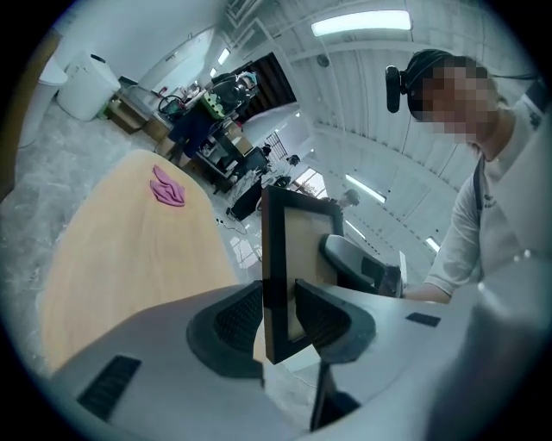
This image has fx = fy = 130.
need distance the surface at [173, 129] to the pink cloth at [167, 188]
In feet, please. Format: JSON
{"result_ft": 4.2}

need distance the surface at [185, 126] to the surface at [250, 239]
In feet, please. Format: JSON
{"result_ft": 5.9}

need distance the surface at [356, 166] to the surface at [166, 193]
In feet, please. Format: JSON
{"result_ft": 12.0}

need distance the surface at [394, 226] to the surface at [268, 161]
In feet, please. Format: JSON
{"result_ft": 12.9}

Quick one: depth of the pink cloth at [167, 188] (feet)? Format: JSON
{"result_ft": 1.4}

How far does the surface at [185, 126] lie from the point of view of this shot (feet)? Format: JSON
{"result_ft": 3.5}

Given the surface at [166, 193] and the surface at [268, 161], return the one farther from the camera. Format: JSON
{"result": "surface at [268, 161]"}

